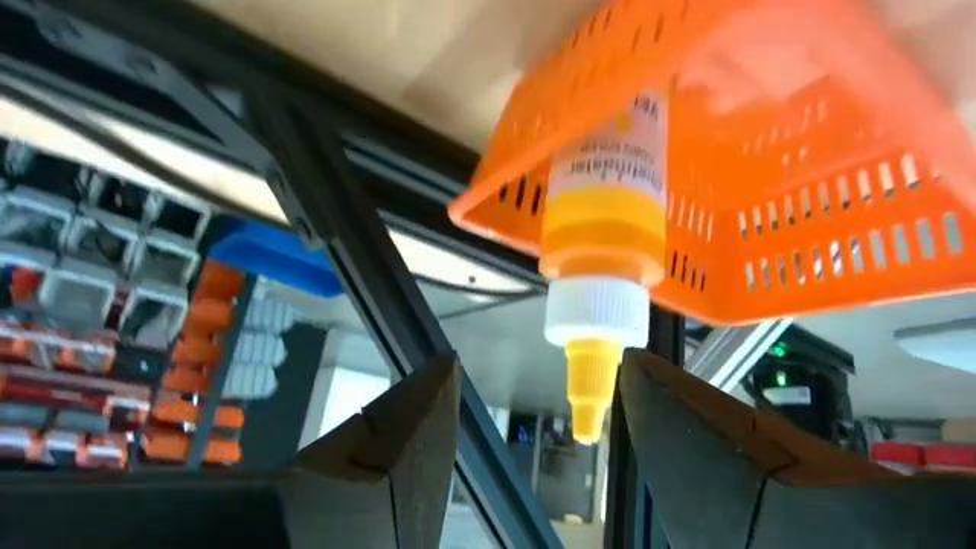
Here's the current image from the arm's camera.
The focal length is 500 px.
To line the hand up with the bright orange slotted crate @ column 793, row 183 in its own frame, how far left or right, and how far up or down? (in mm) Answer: 121 to the right; 22 up
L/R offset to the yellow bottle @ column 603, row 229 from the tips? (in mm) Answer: 20 to the right
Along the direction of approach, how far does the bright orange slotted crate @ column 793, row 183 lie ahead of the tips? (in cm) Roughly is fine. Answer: 12
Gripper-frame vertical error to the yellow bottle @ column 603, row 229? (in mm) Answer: 22 up
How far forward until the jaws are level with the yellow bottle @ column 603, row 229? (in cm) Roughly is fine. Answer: 4
